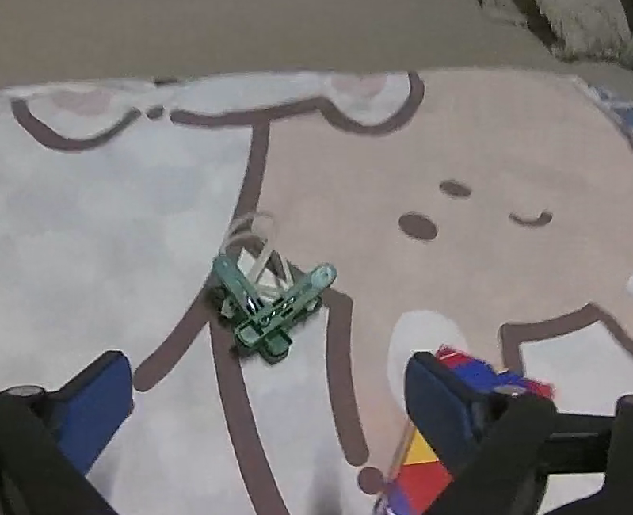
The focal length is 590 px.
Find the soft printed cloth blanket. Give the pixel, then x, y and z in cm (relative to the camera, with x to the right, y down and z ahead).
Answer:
(32, 248), at (-14.6, -0.3, 28.2)

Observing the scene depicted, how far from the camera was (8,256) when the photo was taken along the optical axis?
0.274 m

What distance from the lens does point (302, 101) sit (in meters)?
0.410

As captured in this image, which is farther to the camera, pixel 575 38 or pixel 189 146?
pixel 575 38

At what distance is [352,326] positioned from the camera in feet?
0.920

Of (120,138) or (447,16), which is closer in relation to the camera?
(120,138)

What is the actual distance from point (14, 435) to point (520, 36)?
71.0 cm

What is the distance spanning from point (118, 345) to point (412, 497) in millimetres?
142

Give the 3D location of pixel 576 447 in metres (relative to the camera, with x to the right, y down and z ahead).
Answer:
(0.046, 0.033, 0.092)

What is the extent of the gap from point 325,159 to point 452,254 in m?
0.103

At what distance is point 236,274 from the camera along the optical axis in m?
0.267

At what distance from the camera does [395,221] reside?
0.339 meters

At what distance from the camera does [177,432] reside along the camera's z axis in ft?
0.747

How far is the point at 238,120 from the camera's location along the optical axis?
1.258 feet

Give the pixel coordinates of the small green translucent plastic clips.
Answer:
(274, 332)

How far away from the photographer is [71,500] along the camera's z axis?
0.067m

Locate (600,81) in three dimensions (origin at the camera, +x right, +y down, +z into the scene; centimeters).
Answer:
(32.8, -19.6, 60.0)

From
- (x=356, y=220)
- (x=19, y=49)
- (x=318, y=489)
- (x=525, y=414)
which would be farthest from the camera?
(x=19, y=49)

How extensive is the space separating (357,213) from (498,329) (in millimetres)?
104
